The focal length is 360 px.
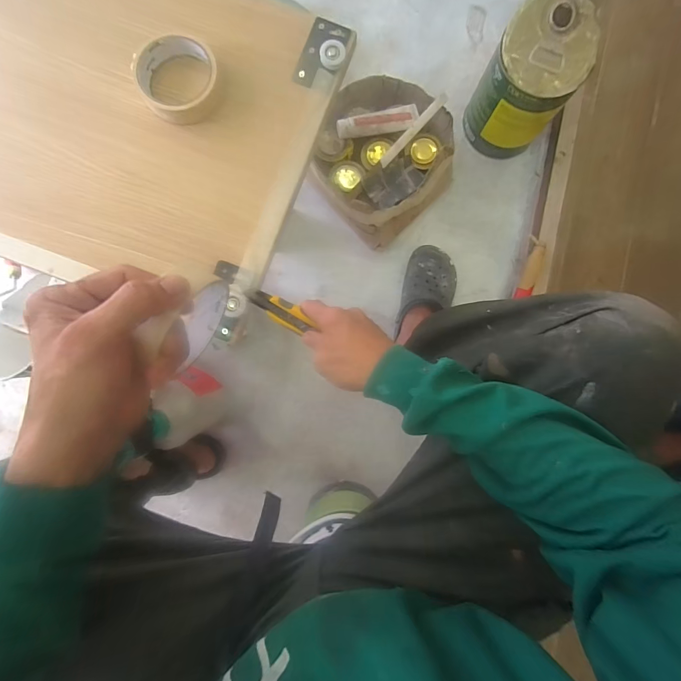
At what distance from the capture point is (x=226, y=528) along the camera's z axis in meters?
0.750

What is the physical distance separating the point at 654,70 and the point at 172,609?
71.95 inches

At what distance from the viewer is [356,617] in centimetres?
29.8

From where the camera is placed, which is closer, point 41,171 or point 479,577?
point 479,577

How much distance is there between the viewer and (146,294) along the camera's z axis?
206 millimetres

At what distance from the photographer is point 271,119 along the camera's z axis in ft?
1.381

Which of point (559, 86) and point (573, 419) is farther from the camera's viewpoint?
point (559, 86)

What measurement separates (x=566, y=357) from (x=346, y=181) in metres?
0.513

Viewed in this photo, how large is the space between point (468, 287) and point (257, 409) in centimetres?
51.3

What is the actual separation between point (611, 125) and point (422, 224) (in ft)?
2.975

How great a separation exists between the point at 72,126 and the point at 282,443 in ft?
1.990

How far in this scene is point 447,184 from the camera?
75.5 cm

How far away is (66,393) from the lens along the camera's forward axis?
19.7cm

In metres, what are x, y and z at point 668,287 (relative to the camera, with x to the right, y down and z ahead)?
(1.017, -0.168, 1.087)

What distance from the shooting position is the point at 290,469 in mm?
775

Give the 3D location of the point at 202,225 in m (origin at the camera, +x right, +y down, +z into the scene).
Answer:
(-0.158, -0.134, 0.420)

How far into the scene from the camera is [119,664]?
13.68 inches

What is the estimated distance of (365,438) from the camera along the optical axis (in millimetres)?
772

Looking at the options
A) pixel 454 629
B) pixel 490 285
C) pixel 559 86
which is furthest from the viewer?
pixel 490 285

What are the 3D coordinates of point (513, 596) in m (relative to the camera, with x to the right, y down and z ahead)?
(0.164, 0.239, 0.349)

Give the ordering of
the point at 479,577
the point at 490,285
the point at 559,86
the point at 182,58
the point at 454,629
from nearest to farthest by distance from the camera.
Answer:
the point at 454,629
the point at 479,577
the point at 182,58
the point at 559,86
the point at 490,285

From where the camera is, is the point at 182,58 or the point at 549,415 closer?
the point at 549,415

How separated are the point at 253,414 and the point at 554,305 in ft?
1.912
